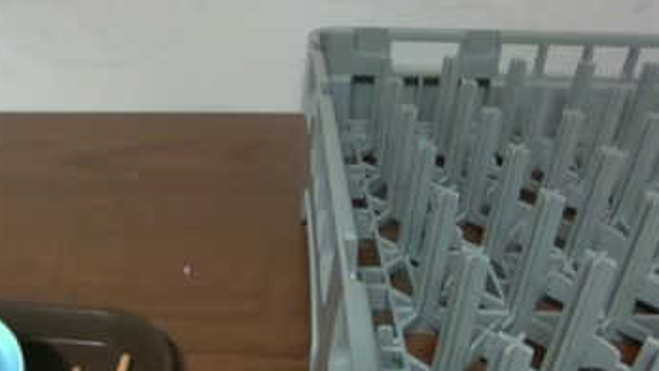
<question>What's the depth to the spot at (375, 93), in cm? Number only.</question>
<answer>52.5</answer>
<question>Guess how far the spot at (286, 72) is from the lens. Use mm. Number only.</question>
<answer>600</answer>
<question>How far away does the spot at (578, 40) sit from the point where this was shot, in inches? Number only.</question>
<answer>21.3</answer>
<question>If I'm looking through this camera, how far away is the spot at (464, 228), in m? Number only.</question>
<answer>0.447</answer>
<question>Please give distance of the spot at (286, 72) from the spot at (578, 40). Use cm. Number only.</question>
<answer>25.5</answer>
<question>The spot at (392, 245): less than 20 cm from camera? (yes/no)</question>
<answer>no</answer>
